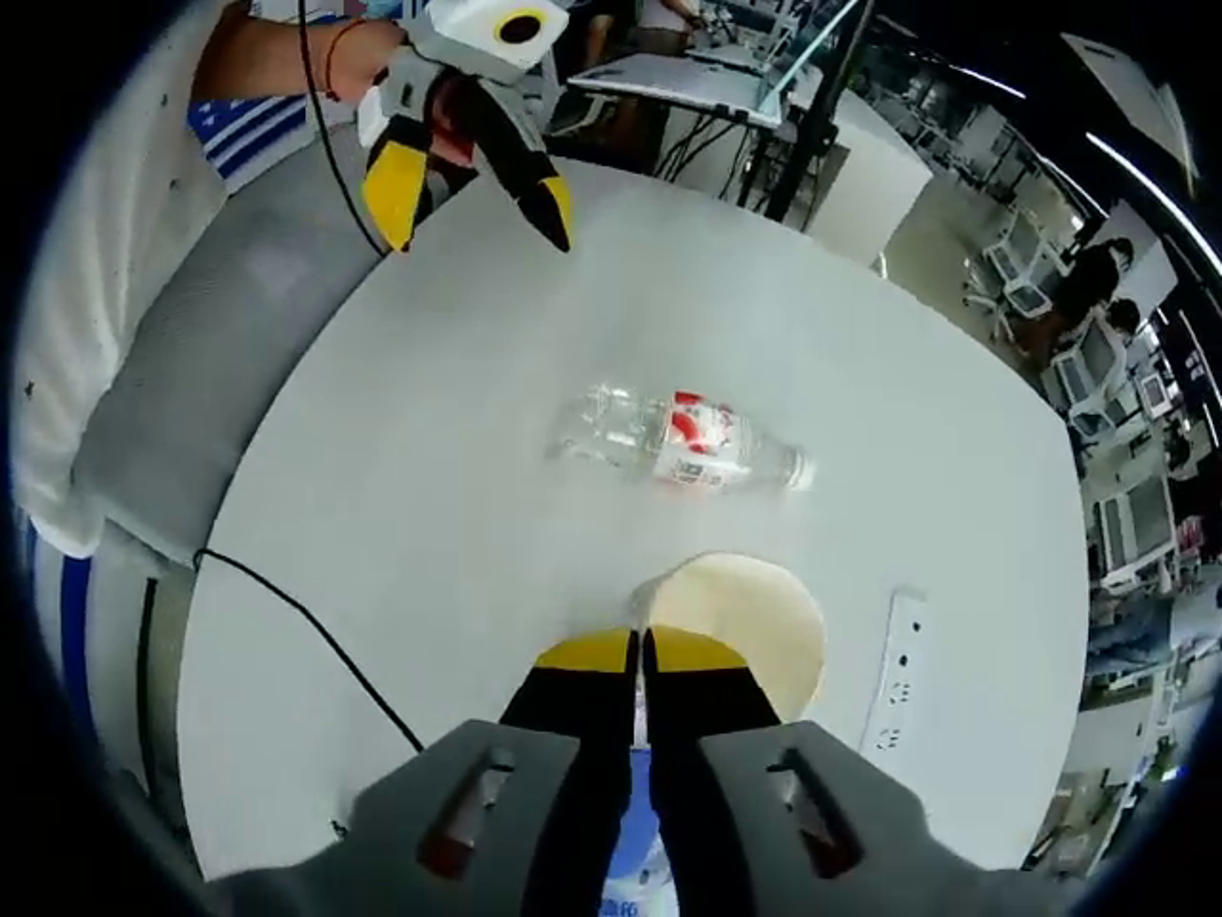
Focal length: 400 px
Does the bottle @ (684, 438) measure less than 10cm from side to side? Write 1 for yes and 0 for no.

1

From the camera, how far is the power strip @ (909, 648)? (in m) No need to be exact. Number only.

0.25

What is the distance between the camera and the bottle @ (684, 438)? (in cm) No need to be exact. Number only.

24

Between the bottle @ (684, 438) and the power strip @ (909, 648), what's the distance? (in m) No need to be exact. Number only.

0.27

